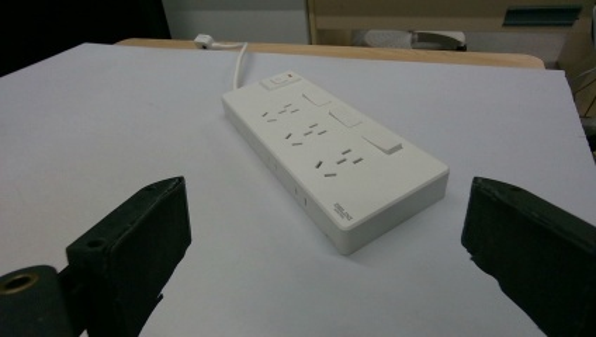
Query: Which of these two is further from the camera: the power strip located at (331, 150), the surface at (363, 273)? Format: JSON
Result: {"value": "power strip located at (331, 150)"}
Query: the depth at the surface at (374, 294) in cm? Format: JSON
Result: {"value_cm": 16.3}
Query: distance from the surface at (245, 97) to the power strip located at (331, 150) in cm? Format: JSON
Result: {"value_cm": 12.6}
Query: Can you tell how far the surface at (139, 291) is from the camera in cm? Format: JSON
Result: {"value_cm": 6.9}
Query: Pick the farther one: the surface at (245, 97) or the surface at (44, 122). Format: JSON
Result: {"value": "surface at (44, 122)"}
Query: For this image, determine the depth of the surface at (579, 127). Measure in cm. Format: JSON
Result: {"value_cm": 24.7}
Query: Under 80 cm from the camera, the surface at (86, 68)? Format: JSON
Result: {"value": true}
